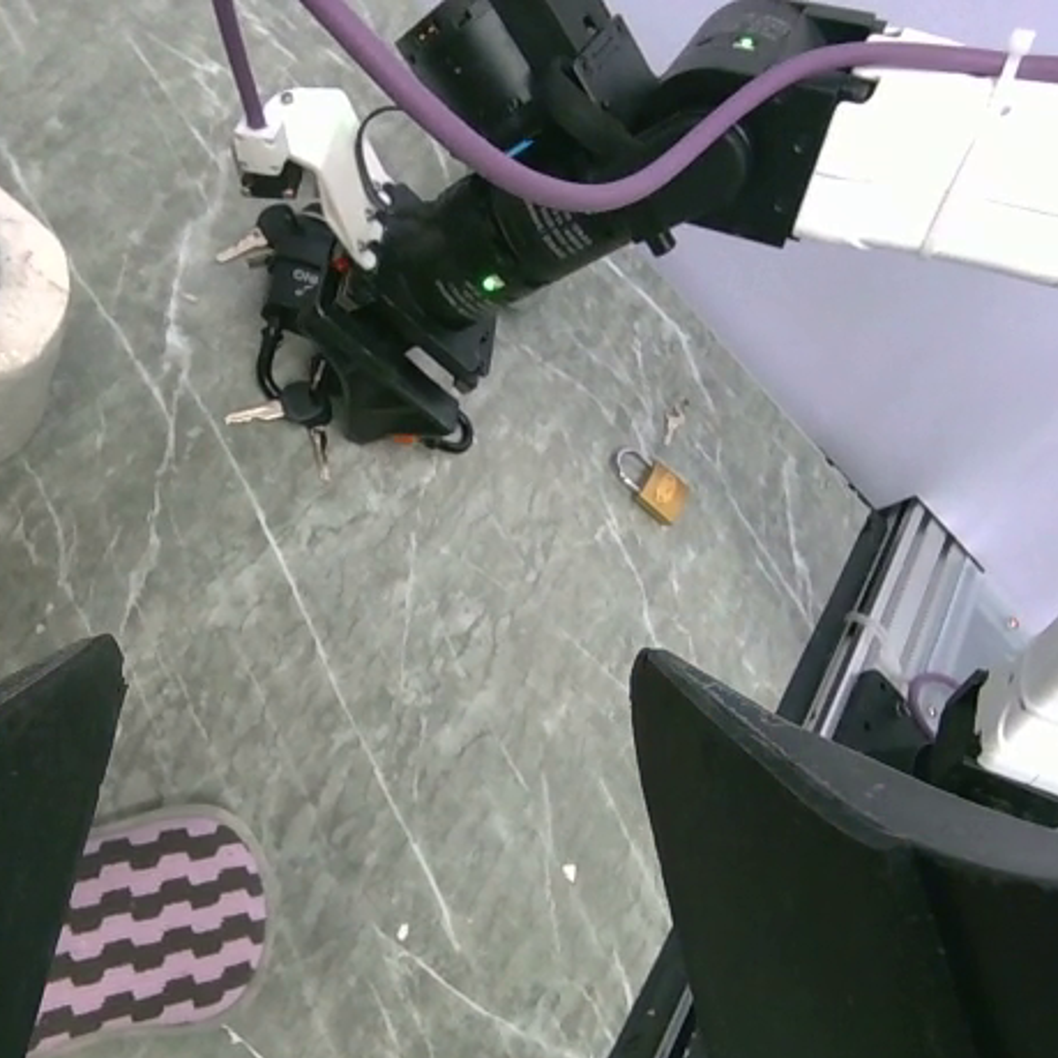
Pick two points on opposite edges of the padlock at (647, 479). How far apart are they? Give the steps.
True size ≈ 6.0 cm
Edge pixels: (618, 450), (680, 512)
Apparent size = √((680 − 618)² + (512 − 450)²) = 88 px
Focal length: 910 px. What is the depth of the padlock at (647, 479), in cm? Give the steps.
Depth = focal length × true size ÷ apparent size = 910 × 6.0 ÷ 88 = 62.0 cm
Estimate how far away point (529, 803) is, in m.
0.499
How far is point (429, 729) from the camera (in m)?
0.486
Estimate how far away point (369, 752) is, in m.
0.466
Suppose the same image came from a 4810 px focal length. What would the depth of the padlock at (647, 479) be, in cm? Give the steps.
Depth = focal length × true size ÷ apparent size = 4810 × 6.0 ÷ 88 = 328.0 cm
